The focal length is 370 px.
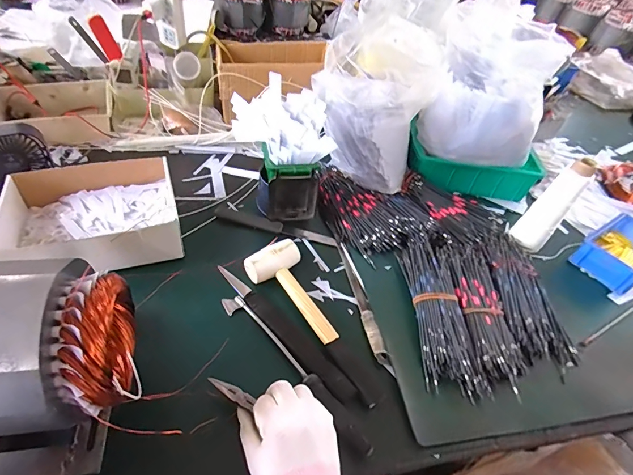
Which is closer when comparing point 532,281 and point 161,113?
point 532,281

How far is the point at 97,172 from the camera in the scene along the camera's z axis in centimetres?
60.0

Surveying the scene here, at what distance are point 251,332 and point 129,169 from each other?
36.9cm

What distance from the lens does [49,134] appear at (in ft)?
2.325

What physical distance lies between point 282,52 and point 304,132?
1.515 feet

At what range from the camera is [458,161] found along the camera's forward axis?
0.742 meters

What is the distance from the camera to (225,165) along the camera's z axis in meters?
0.774

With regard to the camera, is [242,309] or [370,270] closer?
[242,309]

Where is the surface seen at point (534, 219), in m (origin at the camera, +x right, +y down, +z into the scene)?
(0.373, -0.031, 0.686)

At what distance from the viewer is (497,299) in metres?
0.576

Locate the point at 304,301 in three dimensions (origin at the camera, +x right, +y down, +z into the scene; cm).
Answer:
(-1.9, 9.2, 53.4)

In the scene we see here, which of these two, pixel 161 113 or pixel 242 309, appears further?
pixel 161 113

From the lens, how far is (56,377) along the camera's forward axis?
0.287 m

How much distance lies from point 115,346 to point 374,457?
1.019ft

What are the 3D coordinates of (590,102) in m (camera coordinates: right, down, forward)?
(0.819, -0.407, 1.215)

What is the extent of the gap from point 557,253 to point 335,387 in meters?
0.507

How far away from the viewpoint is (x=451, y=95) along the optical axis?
0.696 m

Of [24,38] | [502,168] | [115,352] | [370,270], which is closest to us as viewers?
[115,352]

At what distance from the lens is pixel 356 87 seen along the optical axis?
65.0 centimetres

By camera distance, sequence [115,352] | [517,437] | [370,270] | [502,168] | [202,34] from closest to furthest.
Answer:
[115,352] < [517,437] < [370,270] < [502,168] < [202,34]

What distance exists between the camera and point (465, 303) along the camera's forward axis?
0.558 m

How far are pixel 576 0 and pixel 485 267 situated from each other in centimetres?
173.1

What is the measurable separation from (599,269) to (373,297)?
0.398m
